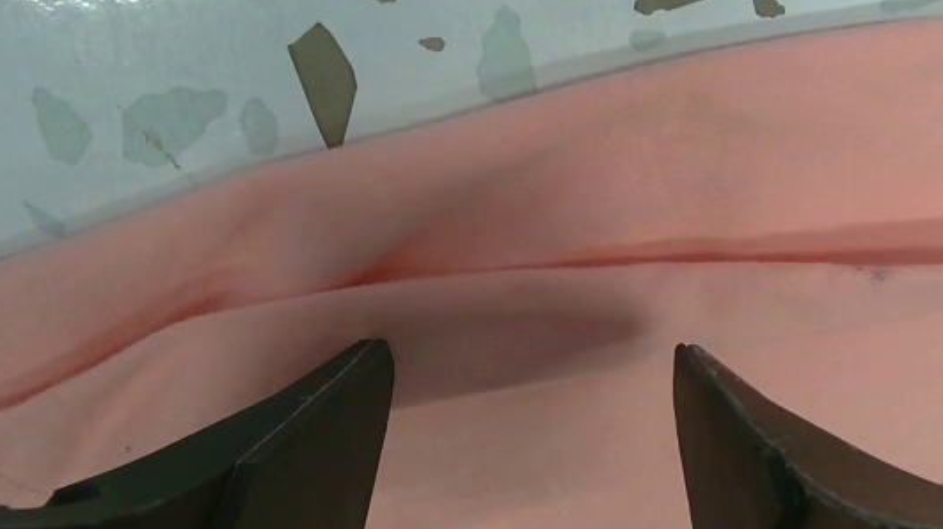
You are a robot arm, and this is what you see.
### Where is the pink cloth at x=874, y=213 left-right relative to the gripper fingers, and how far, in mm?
right 91mm

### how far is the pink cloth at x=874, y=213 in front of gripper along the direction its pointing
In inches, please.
1.9in

